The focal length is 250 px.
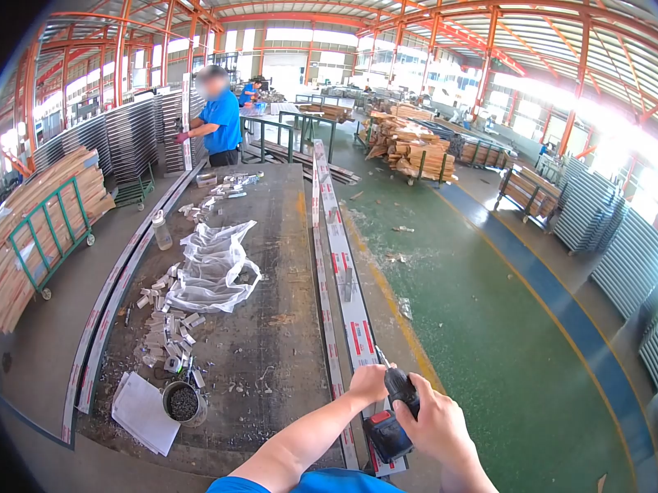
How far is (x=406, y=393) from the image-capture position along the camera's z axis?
326 mm

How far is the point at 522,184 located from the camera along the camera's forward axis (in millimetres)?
5036

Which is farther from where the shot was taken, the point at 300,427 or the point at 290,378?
the point at 290,378

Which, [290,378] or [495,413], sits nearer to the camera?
[290,378]

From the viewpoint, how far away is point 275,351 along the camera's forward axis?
902mm

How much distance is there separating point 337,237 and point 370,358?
1.813ft

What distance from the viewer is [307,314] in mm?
1051

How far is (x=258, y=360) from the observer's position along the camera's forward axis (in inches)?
33.93

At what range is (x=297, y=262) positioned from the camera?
51.59 inches

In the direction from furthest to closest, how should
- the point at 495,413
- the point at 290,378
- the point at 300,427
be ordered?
the point at 495,413 > the point at 290,378 > the point at 300,427

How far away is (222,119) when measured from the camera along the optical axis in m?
2.220

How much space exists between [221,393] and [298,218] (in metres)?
1.193

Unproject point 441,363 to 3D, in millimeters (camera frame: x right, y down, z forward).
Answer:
(897, 948, 1737)

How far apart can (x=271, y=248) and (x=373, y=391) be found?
104.6cm

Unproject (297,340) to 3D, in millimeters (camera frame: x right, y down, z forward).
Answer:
(-129, 369, 941)

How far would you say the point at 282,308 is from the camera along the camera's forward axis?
1077 mm

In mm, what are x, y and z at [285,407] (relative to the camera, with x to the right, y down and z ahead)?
(-161, 541, 724)

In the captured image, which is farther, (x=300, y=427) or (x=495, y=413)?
(x=495, y=413)

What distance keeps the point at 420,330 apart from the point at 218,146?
106.28 inches

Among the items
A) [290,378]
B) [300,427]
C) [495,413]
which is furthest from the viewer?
[495,413]

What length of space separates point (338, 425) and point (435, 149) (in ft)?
17.678

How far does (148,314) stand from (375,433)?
1100 millimetres

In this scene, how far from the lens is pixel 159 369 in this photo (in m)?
0.746
